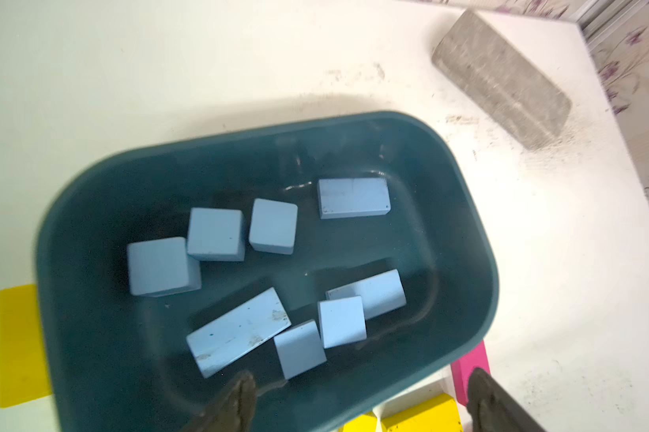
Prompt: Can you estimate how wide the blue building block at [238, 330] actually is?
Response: A gripper closing on the blue building block at [238, 330] needs an opening of about 2.9 cm.

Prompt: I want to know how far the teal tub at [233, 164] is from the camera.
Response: The teal tub at [233, 164] is at a depth of 18.8 cm.

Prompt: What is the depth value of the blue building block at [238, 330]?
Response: From the lens, the blue building block at [238, 330] is about 18.1 cm away.

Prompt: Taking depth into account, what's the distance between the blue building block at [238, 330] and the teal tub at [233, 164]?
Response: Going straight from the blue building block at [238, 330] to the teal tub at [233, 164] covers 10.8 cm.

